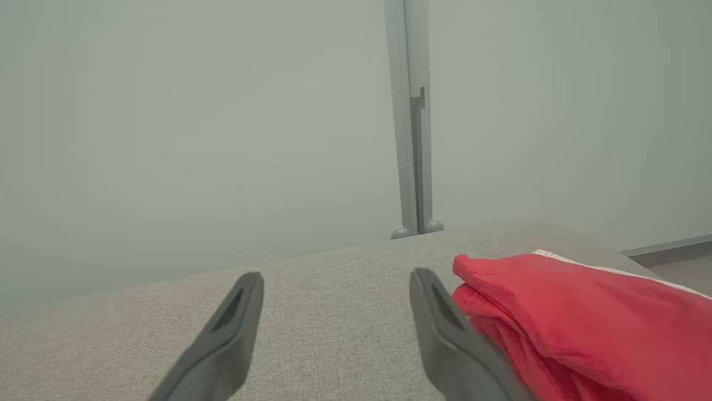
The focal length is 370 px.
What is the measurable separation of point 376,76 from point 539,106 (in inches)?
11.83

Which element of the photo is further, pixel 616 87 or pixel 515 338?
pixel 616 87

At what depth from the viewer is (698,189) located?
81.0cm

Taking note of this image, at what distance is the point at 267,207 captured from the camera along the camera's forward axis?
2.228 ft

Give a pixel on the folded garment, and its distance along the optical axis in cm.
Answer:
(606, 345), 18.3 cm

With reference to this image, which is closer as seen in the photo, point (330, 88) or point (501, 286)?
point (501, 286)

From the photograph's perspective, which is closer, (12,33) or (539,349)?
(539,349)

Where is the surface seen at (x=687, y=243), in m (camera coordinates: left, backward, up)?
(-0.770, -0.871, -0.100)

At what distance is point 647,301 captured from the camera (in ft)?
0.77

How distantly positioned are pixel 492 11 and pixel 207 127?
0.50m

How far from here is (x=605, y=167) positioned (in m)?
0.75

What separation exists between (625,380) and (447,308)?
0.13m

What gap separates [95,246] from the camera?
2.123 ft

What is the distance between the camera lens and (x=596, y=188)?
0.77m

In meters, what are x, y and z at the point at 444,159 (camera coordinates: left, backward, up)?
(-0.163, -0.699, 0.075)

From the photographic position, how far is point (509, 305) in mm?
208

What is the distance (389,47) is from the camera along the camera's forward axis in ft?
2.02

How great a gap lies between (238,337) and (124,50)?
2.068 feet
